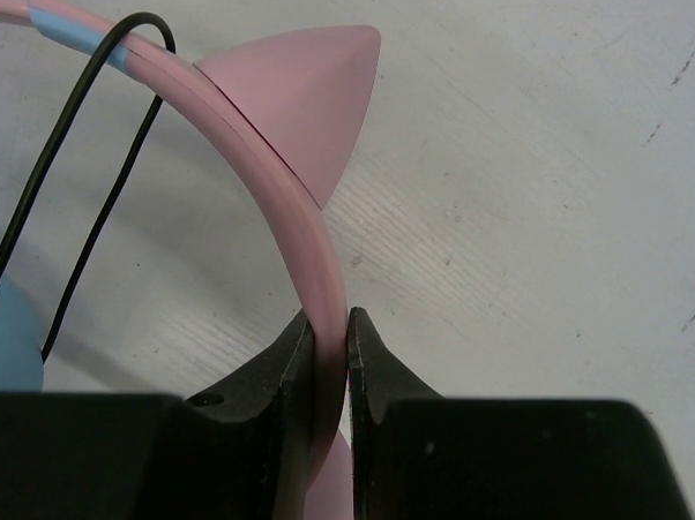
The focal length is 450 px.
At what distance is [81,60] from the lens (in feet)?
0.690

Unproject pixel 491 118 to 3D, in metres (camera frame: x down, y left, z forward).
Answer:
(-0.071, -0.072, 0.227)

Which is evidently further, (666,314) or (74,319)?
(666,314)

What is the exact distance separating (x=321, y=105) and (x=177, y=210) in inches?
4.96

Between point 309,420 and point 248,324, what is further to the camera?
point 248,324

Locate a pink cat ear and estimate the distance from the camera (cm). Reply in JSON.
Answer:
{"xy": [303, 95], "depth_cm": 11.4}

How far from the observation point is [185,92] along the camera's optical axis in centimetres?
10.3

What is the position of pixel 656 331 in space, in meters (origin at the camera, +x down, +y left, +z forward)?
(0.039, -0.168, 0.241)

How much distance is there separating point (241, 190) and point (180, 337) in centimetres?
7.7

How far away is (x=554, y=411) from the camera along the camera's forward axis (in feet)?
0.111

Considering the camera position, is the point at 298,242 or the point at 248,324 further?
the point at 248,324

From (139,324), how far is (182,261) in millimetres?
38

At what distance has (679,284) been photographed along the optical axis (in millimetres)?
241

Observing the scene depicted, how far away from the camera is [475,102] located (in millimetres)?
226

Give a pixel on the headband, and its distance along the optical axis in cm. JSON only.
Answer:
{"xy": [262, 157], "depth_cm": 10.5}

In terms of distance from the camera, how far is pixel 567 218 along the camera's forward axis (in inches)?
9.19

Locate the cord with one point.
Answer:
(55, 141)

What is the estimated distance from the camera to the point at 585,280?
236 millimetres

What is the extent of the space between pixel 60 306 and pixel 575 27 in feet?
0.950

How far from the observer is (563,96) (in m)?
0.230
